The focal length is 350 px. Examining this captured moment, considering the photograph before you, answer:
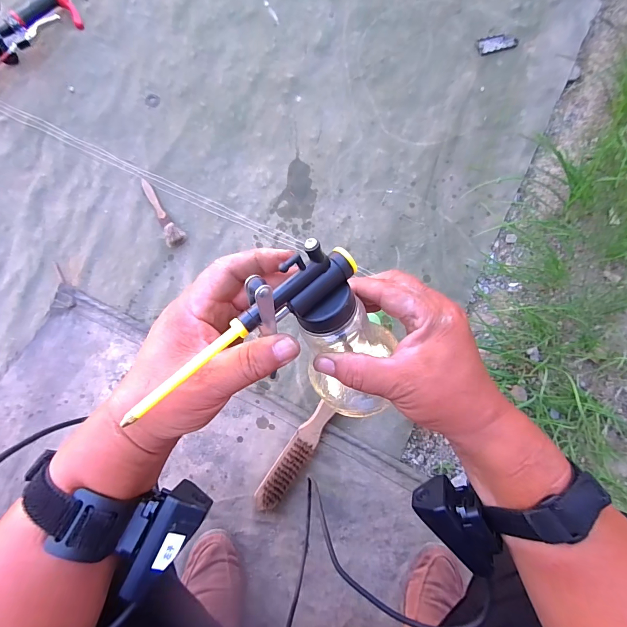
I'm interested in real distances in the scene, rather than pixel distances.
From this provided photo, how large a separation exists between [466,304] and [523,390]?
176 mm

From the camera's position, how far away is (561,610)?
8.64 inches

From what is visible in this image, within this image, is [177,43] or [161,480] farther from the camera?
[177,43]

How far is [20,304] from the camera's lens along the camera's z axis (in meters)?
0.667

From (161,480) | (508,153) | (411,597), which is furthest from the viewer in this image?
(508,153)

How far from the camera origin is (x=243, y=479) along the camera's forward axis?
24.05 inches

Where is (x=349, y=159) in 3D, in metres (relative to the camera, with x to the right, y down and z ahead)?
(0.071, -0.306, 0.696)

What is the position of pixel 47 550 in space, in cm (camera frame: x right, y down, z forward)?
(-15.5, 13.8, 20.2)

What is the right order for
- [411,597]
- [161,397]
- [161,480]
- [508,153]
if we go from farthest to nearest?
[508,153] → [161,480] → [411,597] → [161,397]

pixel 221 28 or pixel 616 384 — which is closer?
pixel 616 384

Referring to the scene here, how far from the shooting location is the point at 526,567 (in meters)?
0.238

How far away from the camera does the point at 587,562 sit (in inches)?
8.10

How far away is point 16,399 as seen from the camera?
0.651 m

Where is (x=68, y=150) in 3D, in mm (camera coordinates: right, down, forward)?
(-488, -324, 696)

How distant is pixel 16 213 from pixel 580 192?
1.043 metres

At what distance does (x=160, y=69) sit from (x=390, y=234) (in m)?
0.575

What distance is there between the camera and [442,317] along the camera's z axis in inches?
9.12

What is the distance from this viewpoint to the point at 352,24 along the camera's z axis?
733mm

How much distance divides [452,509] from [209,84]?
2.695 feet

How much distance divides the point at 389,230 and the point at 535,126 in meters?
0.369

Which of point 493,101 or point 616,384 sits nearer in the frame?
point 616,384

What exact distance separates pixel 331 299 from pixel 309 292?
0.61 inches

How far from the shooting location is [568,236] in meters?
0.652
